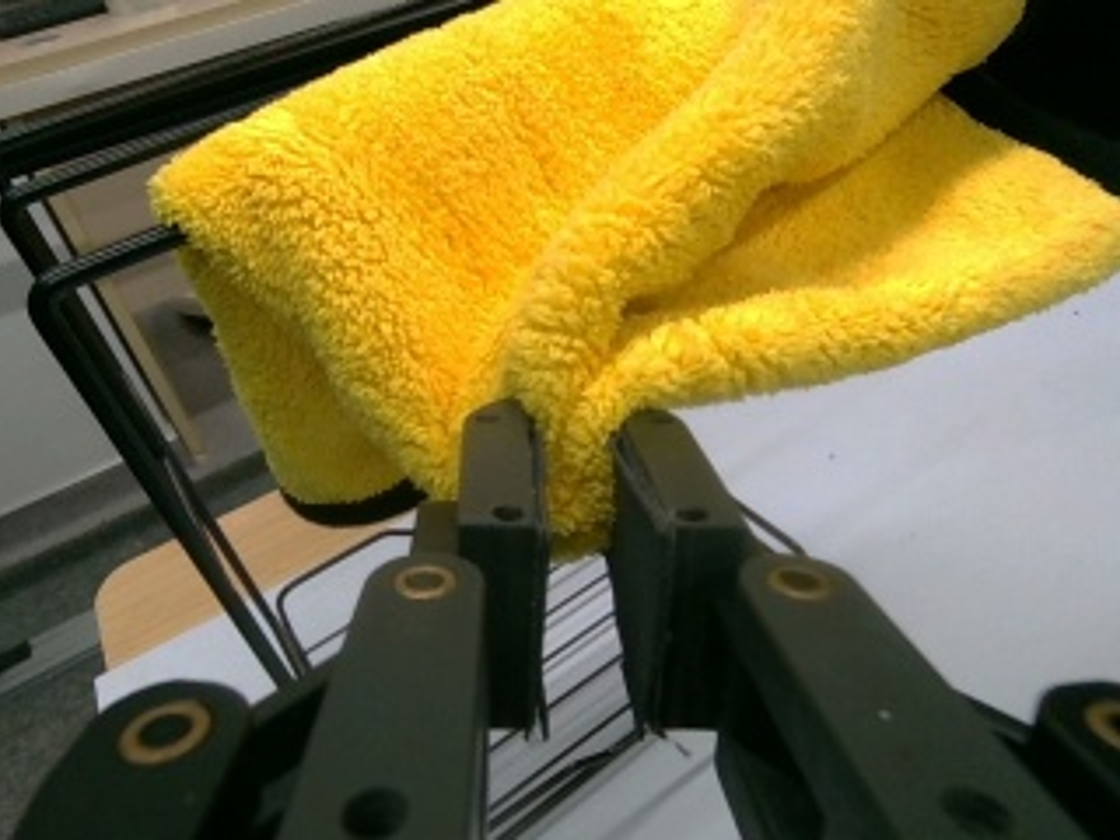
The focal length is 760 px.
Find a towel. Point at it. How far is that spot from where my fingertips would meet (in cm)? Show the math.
Where the fingertips would meet: pixel (555, 470), depth ~ 11.4 cm
Towel: pixel (659, 225), depth ~ 9.9 cm
Ahead = object depth - fingertip depth = 9.9 - 11.4 = -1.5 cm
Right of the fingertips ~ 1.2 cm
Down from the fingertips ~ -3.3 cm
Straight-line distance = sqrt(ahead**2 + right**2 + down**2) = sqrt((-1.5)**2 + 1.2**2 + (-3.3)**2) = 3.8 cm
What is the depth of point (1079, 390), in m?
0.428
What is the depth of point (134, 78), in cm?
110.4
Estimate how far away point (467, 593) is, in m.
0.067
